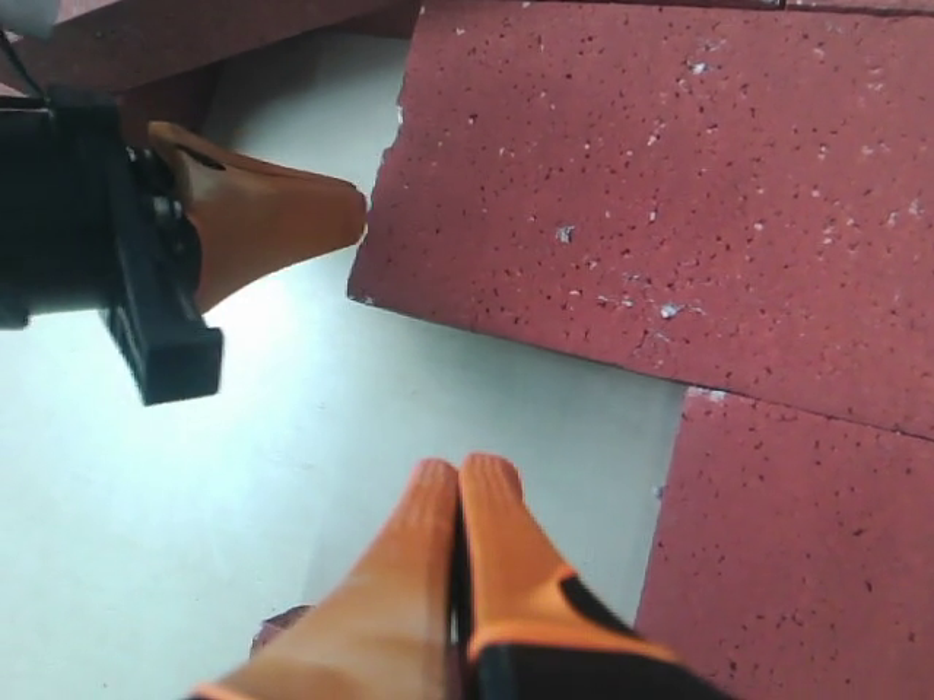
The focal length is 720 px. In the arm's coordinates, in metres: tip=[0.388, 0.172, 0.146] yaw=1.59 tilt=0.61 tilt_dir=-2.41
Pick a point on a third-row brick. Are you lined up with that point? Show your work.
Third-row brick: pixel (796, 562)
Spot straight below the gripper: (636, 446)
Gap right in the picture ≈ 0.052 m
Gap up in the picture ≈ -0.026 m
Picture right, in the arm's axes = (cos(yaw), sin(yaw)) = (cos(1.59), sin(1.59)) = (-0.019, 1.000)
Picture up, in the arm's axes = (-sin(yaw), cos(yaw)) = (-1.000, -0.019)
Move = gap right × picture right + gap up × picture up = 0.052 × (-0.019, 1.000) + (-0.026) × (-1.000, -0.019) = (0.025, 0.052) m
Target = tip + move = (0.388, 0.172) + (0.025, 0.052) = (0.413, 0.224) m
Distance to move = √(0.025² + 0.052²) = 0.058 m
Lined up (within 0.02 m)? 0.058 ≥ 0.02, so no
